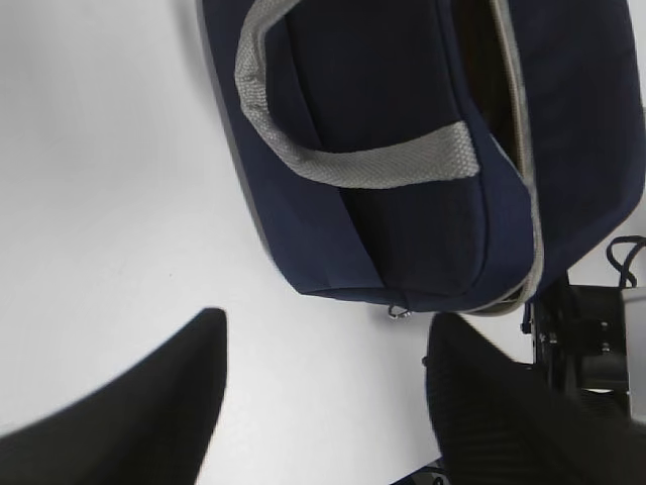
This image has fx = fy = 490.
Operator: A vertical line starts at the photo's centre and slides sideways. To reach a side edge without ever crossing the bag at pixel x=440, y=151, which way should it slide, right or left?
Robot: Left
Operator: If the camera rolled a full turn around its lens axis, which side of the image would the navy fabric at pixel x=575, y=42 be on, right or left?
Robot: Right
